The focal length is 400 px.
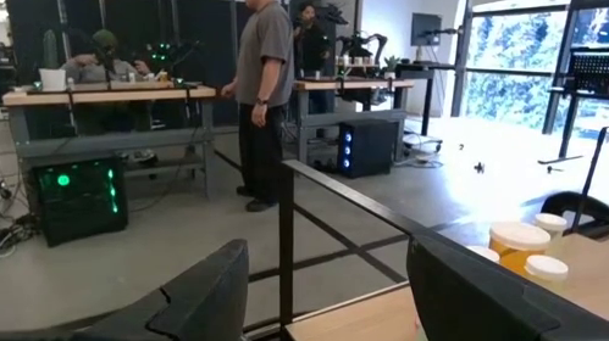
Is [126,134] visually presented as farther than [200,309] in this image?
Yes

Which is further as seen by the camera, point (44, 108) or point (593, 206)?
point (44, 108)

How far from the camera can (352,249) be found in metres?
2.185

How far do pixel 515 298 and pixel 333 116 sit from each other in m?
3.164

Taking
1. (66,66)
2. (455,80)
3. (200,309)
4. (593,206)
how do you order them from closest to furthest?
(200,309) < (593,206) < (66,66) < (455,80)

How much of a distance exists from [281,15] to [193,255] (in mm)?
1357

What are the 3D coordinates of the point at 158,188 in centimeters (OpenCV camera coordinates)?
(-116.1, 14.1, 307.7)

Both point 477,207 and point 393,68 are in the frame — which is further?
point 393,68

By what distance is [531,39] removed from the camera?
415.8 cm

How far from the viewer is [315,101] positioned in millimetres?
3264

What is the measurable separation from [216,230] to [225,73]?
6.278 ft

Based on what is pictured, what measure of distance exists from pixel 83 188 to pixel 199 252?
2.613 ft

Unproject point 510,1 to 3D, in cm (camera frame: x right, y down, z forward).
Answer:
(216.1, -177.3, 427.3)

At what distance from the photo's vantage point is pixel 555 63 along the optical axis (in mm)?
4015

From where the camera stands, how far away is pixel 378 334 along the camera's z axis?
300 mm

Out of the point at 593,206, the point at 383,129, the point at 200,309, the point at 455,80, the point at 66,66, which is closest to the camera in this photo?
the point at 200,309

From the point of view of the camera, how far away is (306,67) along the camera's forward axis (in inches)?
122.76

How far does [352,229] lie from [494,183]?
59.62 inches

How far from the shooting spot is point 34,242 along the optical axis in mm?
2184

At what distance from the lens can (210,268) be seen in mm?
83

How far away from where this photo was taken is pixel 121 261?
204.3 centimetres

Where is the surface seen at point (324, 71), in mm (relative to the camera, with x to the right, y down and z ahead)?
(150, -788, 3187)

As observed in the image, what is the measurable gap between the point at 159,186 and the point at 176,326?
3.259 m
